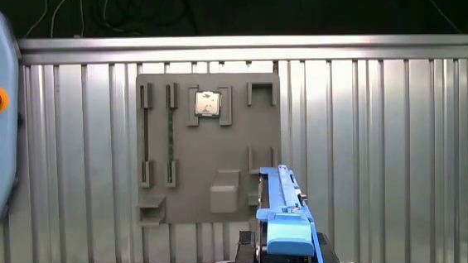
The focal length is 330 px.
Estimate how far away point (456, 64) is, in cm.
50.1
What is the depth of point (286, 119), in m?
0.487
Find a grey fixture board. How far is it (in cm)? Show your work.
Pixel: (209, 126)
Edges: (207, 74), (210, 221)
Apparent span = sqrt((210 - 207)^2 + (221 - 74)^2) = 147 px
True span ≈ 21.4 cm
Depth = focal length * true span / apparent span = 330 * 21.4 / 147 = 48.0 cm
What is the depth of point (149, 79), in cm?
46.3
